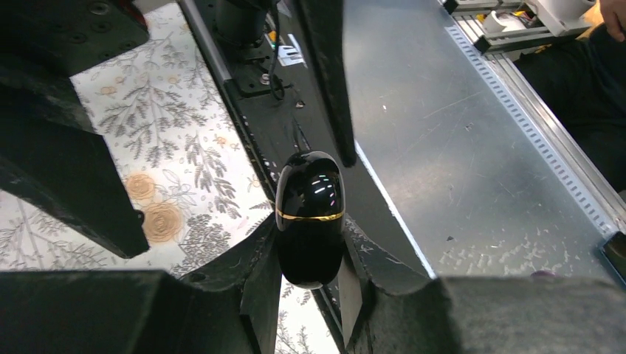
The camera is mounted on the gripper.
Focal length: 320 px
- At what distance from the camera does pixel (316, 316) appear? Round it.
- Close to 0.31 m.
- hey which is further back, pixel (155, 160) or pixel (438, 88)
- Pixel (438, 88), it's more distant.
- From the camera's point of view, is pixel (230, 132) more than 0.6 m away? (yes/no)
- no
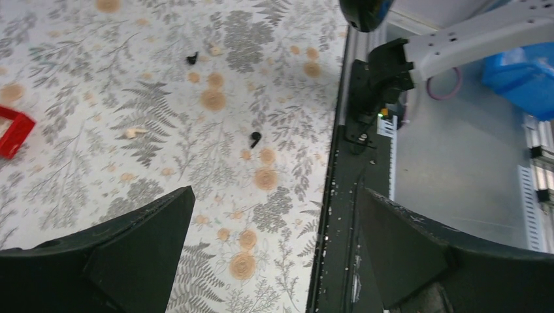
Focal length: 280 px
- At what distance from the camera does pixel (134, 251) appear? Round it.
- Close to 0.09 m.
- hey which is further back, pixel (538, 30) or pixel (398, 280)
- Pixel (538, 30), it's more distant.
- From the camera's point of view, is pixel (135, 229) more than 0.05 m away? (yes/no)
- yes
